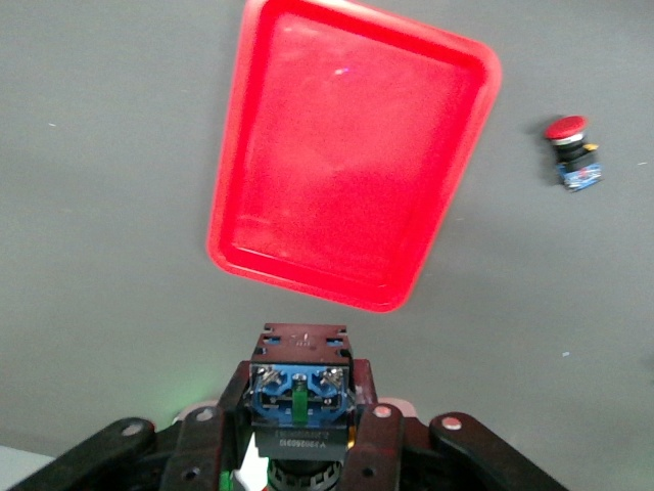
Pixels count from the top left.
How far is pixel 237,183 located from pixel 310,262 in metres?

The Euclidean distance from pixel 237,183 to pixel 310,262 measures 0.139 m.

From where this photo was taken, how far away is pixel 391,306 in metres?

The distance between the lens and pixel 391,306 is 0.524 m.

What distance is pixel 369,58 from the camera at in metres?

The distance between the lens and pixel 369,58 is 0.424 m.

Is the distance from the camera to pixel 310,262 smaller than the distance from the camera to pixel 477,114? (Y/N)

N

